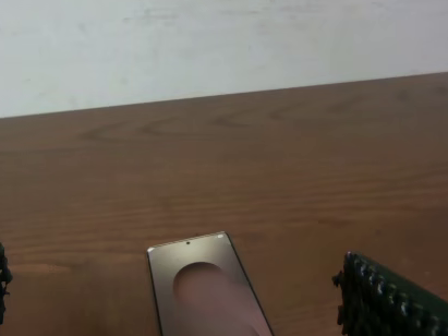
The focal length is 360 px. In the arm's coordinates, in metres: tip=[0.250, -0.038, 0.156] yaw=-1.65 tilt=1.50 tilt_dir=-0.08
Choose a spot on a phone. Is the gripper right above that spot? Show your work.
Phone: pixel (205, 290)
Spot straight below the gripper: below the image
Error right in the image ≈ 0.015 m
Error up in the image ≈ 0.122 m
Image right, in the arm's axes = (cos(yaw), sin(yaw)) = (cos(-1.65), sin(-1.65)) = (-0.079, -0.997)
Image up, in the arm's axes = (-sin(yaw), cos(yaw)) = (0.997, -0.079)
Move = error right × image right + error up × image up = 0.015 × (-0.079, -0.997) + 0.122 × (0.997, -0.079) = (0.120, -0.025) m
Target = tip + move = (0.250, -0.038) + (0.120, -0.025) = (0.370, -0.063) m
Distance to move = √(0.120² + (-0.025)²) = 0.123 m
Lined up (within 0.02 m)? 0.123 ≥ 0.02, so no
